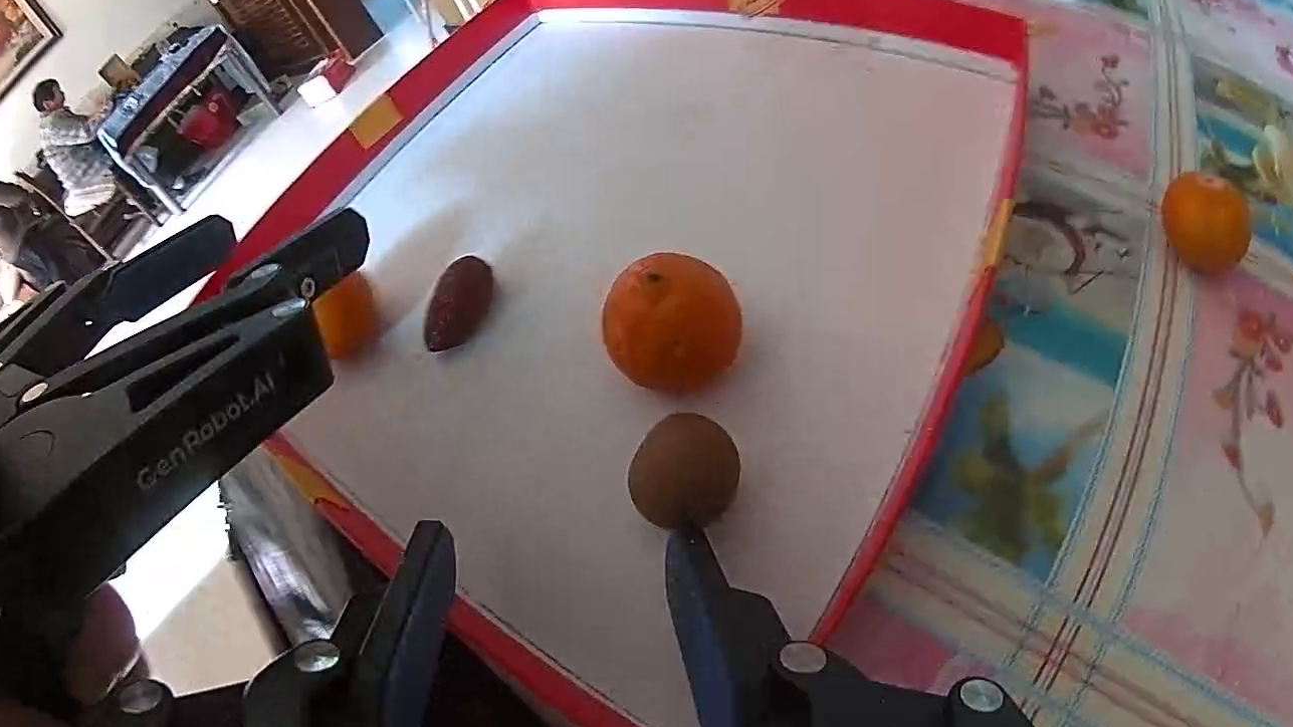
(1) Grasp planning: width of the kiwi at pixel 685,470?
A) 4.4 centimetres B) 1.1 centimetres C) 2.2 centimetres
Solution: C
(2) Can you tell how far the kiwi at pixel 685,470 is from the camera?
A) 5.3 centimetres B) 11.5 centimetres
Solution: B
